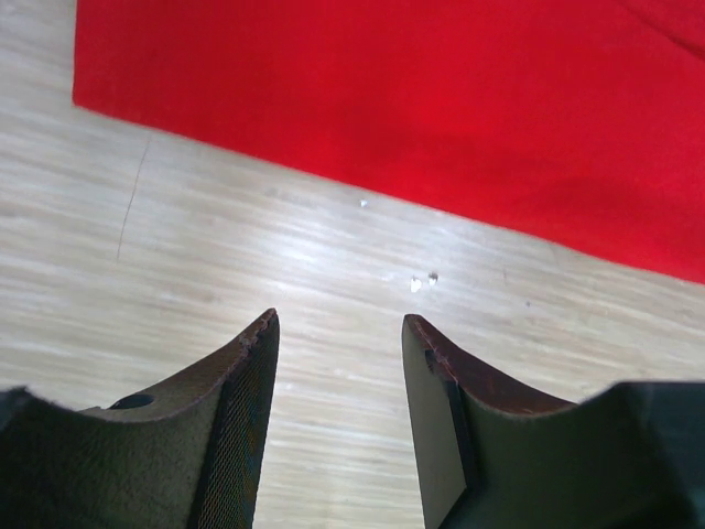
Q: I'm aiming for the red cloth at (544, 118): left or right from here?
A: right
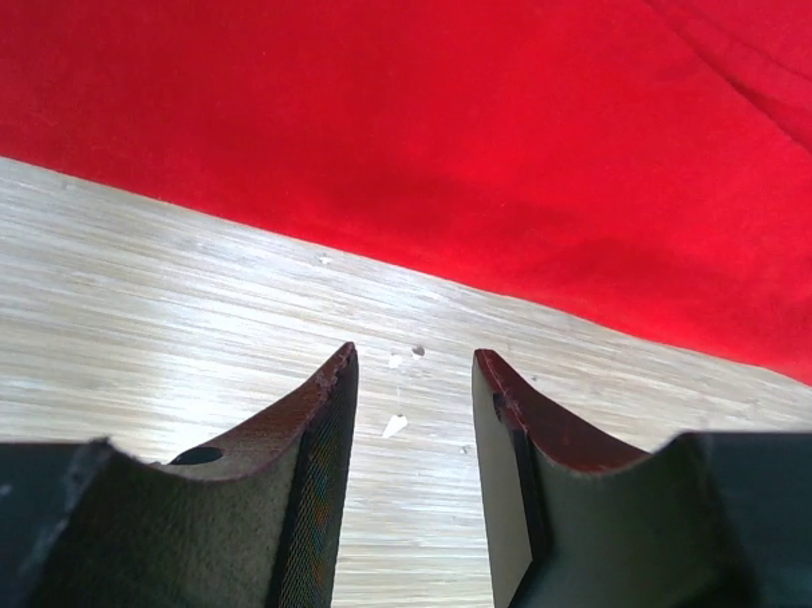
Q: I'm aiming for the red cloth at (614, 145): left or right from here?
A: right
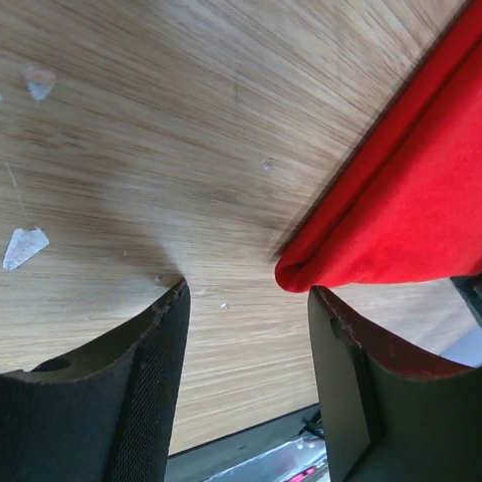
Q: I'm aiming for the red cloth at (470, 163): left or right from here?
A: right
